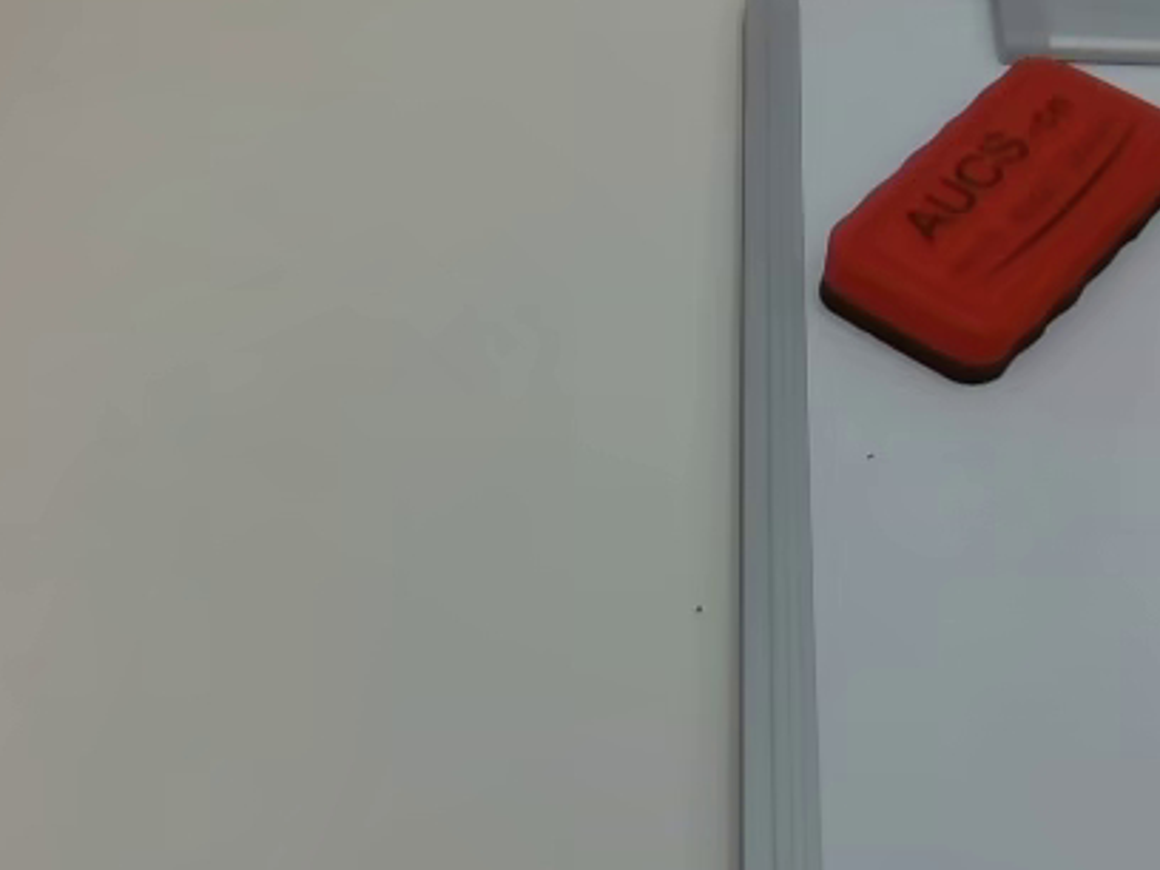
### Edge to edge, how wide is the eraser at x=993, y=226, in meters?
0.060 meters

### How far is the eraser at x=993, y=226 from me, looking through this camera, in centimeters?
46.4 centimeters

